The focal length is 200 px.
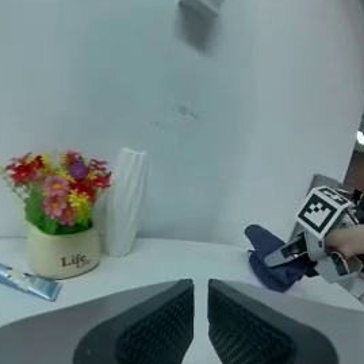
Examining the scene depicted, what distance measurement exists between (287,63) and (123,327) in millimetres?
826

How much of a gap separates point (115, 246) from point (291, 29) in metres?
0.869

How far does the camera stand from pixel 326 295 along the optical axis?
396mm

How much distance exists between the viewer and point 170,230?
54.4 cm

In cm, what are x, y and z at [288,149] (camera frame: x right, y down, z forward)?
(44.5, -13.6, 78.0)

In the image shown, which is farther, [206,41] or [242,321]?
[206,41]

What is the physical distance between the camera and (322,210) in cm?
29.4

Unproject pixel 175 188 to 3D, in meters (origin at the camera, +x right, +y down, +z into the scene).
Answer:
(-0.017, 0.017, 0.513)

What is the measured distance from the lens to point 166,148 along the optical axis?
1.517 feet

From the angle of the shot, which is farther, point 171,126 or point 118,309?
point 171,126

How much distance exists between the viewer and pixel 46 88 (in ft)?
0.964

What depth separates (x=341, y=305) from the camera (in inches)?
14.21

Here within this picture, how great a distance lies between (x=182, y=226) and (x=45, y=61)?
0.489 metres

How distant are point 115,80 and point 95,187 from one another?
206 millimetres

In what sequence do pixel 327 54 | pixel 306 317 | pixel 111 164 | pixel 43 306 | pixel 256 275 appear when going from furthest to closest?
pixel 327 54 > pixel 256 275 > pixel 111 164 > pixel 43 306 > pixel 306 317

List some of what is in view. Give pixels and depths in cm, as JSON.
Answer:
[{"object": "cloth", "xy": [271, 271], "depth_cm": 38.4}]

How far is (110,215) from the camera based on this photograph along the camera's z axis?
355 mm

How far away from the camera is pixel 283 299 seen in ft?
0.263
